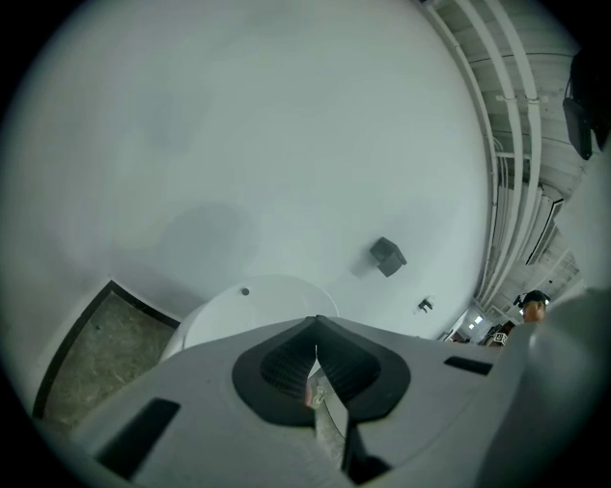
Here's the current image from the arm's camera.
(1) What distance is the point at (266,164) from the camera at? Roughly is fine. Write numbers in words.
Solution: Four hundred twenty-six millimetres
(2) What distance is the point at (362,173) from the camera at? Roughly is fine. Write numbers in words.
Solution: Five hundred ten millimetres
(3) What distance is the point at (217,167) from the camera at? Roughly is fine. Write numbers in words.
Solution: Three hundred ninety-one millimetres
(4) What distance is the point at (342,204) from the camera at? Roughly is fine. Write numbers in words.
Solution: Five hundred forty-eight millimetres
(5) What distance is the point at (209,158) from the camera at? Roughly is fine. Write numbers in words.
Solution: Three hundred seventy-two millimetres
